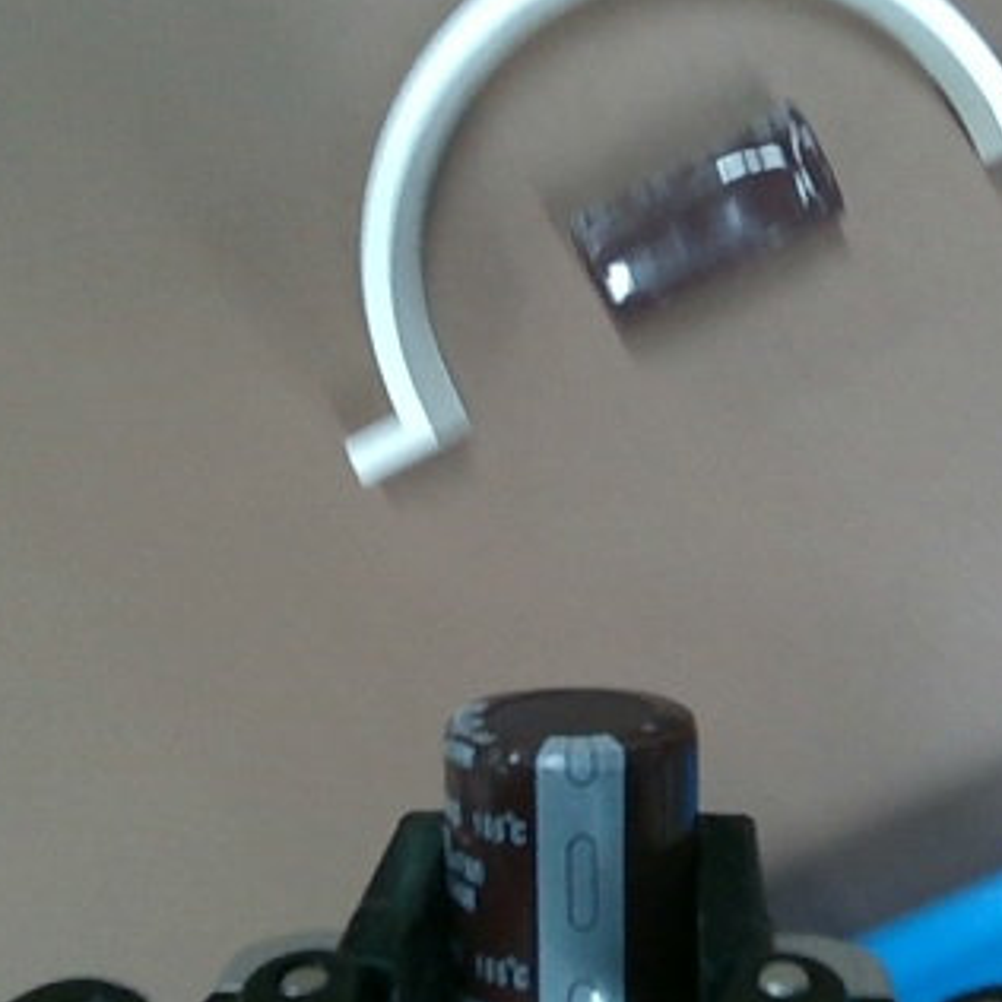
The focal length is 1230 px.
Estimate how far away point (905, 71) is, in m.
0.306
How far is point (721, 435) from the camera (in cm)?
32.3
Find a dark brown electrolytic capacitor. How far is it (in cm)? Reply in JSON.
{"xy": [566, 781], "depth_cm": 13.2}
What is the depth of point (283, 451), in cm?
32.9
